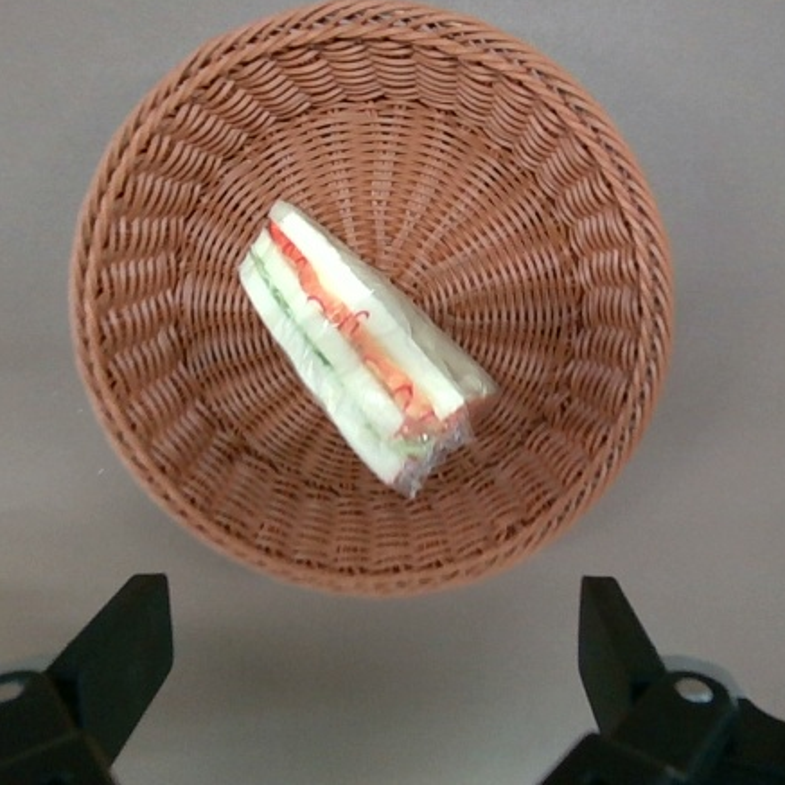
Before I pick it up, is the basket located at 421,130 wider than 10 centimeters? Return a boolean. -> True
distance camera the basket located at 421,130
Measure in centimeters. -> Estimated at 35.5 centimeters.
